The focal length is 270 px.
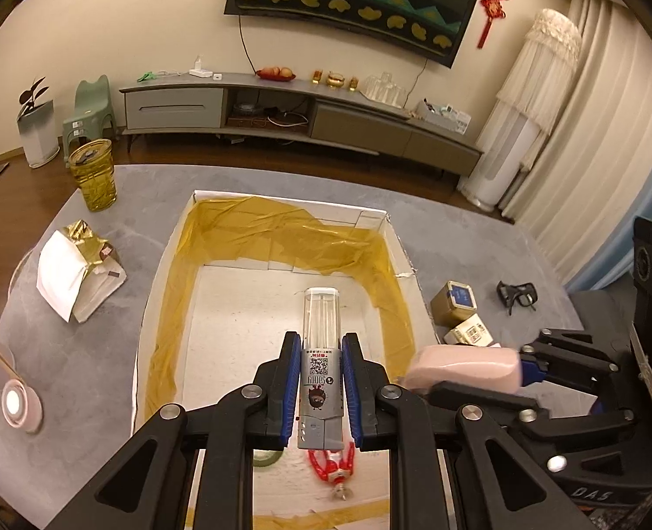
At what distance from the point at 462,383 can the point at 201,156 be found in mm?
1606

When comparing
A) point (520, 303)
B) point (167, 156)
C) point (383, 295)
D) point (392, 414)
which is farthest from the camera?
point (167, 156)

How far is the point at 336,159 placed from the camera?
1584 mm

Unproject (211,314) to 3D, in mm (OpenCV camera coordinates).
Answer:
(-135, 58, 292)

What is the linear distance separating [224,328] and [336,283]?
16.2cm

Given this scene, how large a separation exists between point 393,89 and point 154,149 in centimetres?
150.4

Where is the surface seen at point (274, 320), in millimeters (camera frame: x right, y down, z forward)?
(-61, 65, 311)

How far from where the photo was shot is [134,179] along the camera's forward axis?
0.420 m

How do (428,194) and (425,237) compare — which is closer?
(425,237)

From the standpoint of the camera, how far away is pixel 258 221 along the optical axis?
0.288 m

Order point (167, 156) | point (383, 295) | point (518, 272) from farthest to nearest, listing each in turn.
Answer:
point (167, 156) → point (518, 272) → point (383, 295)

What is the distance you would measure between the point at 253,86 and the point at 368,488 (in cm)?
149.7

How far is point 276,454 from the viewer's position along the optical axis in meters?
0.204

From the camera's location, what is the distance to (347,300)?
356mm

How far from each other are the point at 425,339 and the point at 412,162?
1916mm

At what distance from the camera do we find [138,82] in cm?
97.2

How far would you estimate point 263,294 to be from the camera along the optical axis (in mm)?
329

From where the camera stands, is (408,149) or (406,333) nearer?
(406,333)

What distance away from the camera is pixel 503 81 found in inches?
53.64

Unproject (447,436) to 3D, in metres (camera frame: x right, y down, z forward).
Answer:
(0.036, 0.050, 0.062)

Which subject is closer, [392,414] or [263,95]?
[392,414]

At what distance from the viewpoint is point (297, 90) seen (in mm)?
1168

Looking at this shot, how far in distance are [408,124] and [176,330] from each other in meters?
1.572
